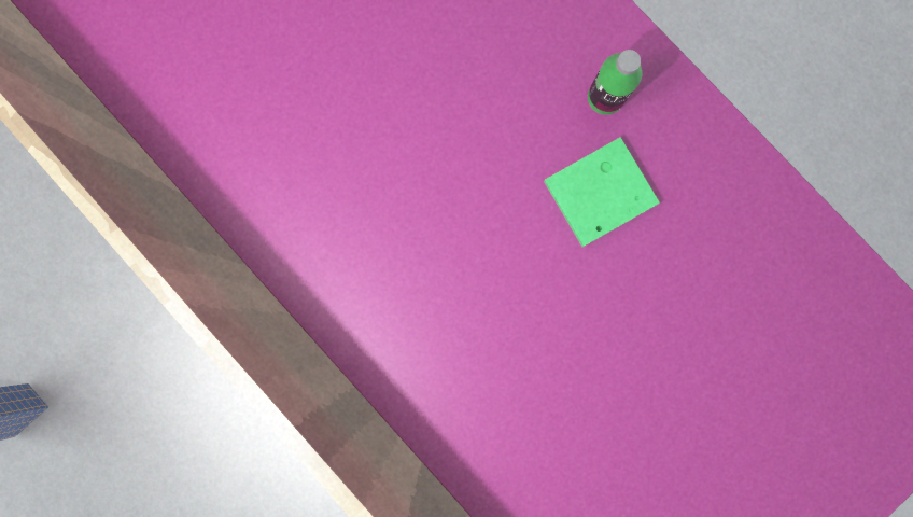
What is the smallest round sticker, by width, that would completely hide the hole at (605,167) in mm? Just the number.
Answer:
18
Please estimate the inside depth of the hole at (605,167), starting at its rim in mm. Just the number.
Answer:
7
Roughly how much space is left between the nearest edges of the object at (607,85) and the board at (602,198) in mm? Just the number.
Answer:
40
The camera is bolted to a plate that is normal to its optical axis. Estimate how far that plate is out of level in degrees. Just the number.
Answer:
5
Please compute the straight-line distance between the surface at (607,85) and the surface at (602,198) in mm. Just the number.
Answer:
171
